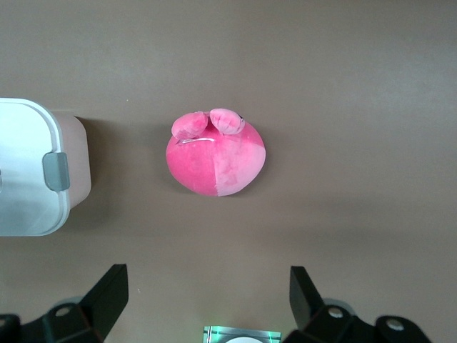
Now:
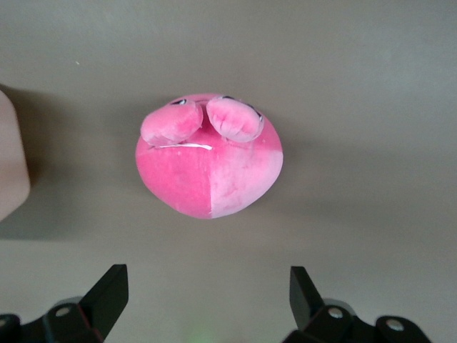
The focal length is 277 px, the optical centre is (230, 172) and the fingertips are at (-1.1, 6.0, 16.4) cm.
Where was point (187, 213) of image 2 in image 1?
[200, 189]
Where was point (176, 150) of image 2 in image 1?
[192, 144]
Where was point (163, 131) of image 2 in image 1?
[185, 127]
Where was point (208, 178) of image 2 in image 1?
[213, 159]
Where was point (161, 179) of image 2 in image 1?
[183, 165]
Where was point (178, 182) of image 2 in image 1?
[194, 165]
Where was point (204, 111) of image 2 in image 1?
[208, 116]
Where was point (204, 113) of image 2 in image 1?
[208, 117]
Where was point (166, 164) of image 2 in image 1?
[186, 154]
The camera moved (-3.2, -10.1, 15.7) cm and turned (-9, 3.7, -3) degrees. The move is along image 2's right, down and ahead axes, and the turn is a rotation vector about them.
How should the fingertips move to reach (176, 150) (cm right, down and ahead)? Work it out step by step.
In image 1: (192, 144)
Lens distortion: small
With the camera's turn undone = (192, 144) rotated by (9, -3.7, 3) degrees = (175, 96)
Disparity in y = 96 - 150 = -54 px
Pixels from centre = 96 - 172 = -76 px
Depth = (focal length · move down - pixels from centre · move ahead) / disparity = (277 · (-10.1) - (-76) · 15.7) / (-54) = (-2797.7 - (-1193.2)) / (-54) = -1604.5 / (-54) = 29.7 cm
Right of the camera = (x - centre x) · depth / focal length = (176 - 230) · 29.7 / 277 = -5.8 cm
Down from the camera = (y - centre y) · depth / focal length = (150 - 172) · 29.7 / 277 = -2.4 cm
From the fingertips = (right, down, depth) - fingertips = (-5.8, -2.4, 29.7) - (-1.1, 6.0, 16.4) = (-4.7, -8.4, 13.3) cm
Would the fingertips close on that exact spot? no
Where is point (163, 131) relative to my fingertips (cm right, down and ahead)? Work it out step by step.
In image 1: (185, 127)
Lens distortion: small
With the camera's turn undone = (185, 127) rotated by (9, -3.7, 3) degrees = (168, 77)
Disparity in y = 77 - 131 = -54 px
Pixels from centre = 77 - 172 = -95 px
Depth = (focal length · move down - pixels from centre · move ahead) / disparity = (277 · (-10.1) - (-95) · 15.7) / (-54) = (-2797.7 - (-1491.5)) / (-54) = -1306.2 / (-54) = 24.2 cm
Right of the camera = (x - centre x) · depth / focal length = (163 - 230) · 24.2 / 277 = -5.9 cm
Down from the camera = (y - centre y) · depth / focal length = (131 - 172) · 24.2 / 277 = -3.6 cm
From the fingertips = (right, down, depth) - fingertips = (-5.9, -3.6, 24.2) - (-1.1, 6.0, 16.4) = (-4.8, -9.6, 7.8) cm
Would the fingertips close on that exact spot? no
